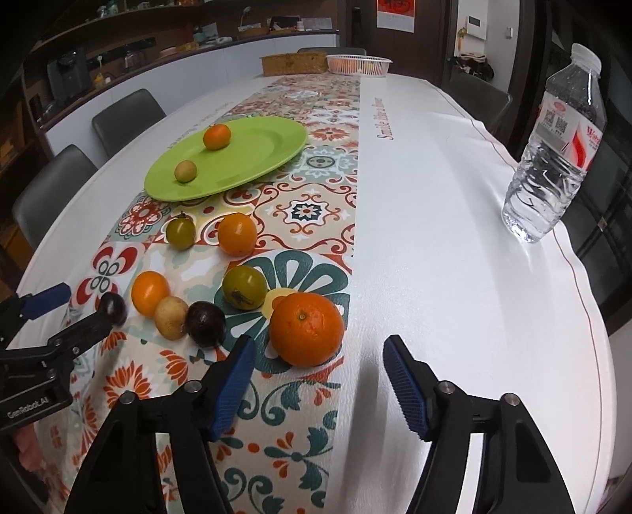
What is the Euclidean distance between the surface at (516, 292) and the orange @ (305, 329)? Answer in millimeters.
It comes to 176 mm.
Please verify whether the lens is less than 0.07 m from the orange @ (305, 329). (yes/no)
No
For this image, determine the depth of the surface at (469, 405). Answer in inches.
I'd say 2.4 in.
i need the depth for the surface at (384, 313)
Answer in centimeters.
It's 15.2 cm away.
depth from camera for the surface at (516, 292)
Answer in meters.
Depth: 0.155 m.
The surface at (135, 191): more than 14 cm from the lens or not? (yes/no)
Yes
